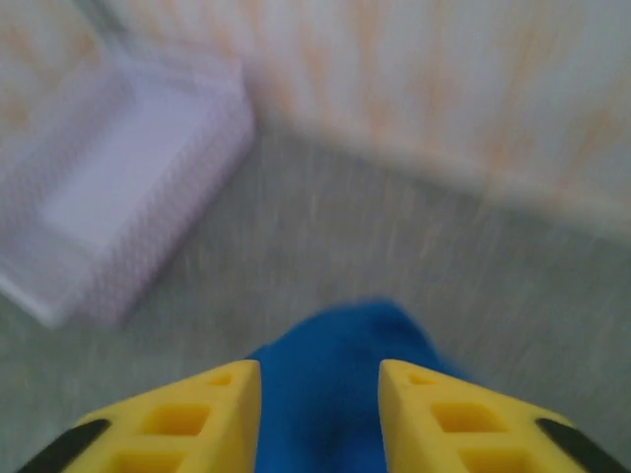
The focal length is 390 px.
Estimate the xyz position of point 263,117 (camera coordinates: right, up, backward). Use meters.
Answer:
(-0.080, 0.166, -0.553)

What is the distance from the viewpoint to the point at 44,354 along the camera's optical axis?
0.444m

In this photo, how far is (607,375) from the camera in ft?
1.043

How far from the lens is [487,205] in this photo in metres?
0.415

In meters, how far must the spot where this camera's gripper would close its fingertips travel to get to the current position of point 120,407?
0.044

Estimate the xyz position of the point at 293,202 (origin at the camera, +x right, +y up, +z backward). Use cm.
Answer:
(-3.2, 3.8, -47.1)

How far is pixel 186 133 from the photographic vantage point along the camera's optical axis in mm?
566

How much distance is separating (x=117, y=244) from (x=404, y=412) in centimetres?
38.6

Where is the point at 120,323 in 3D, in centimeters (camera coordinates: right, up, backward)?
(-22.8, -10.4, -43.8)

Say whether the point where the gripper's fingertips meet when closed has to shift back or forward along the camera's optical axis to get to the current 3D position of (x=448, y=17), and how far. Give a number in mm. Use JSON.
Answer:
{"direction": "forward", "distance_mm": 210}

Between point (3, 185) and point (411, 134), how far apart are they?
0.521 metres

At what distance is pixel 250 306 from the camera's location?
41.7 cm

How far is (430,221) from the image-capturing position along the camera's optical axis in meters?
0.420

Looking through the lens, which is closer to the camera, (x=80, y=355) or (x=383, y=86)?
(x=383, y=86)

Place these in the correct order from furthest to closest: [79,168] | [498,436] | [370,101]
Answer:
[79,168], [370,101], [498,436]

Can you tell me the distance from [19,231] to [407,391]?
2.081ft

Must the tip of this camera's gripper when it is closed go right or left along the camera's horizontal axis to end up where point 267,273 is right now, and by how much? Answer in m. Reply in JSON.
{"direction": "left", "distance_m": 0.058}

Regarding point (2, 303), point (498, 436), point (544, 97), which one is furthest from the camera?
point (2, 303)

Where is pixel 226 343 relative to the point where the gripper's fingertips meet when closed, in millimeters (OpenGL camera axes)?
(-98, -80, -310)

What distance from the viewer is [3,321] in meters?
0.480

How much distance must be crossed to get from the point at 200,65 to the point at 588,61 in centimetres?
45.6

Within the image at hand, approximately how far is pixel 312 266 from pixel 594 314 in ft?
0.885

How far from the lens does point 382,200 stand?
1.462 feet

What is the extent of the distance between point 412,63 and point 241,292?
0.292 metres

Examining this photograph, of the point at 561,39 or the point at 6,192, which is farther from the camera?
the point at 6,192

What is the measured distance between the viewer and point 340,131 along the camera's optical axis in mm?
499

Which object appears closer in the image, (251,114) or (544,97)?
(544,97)
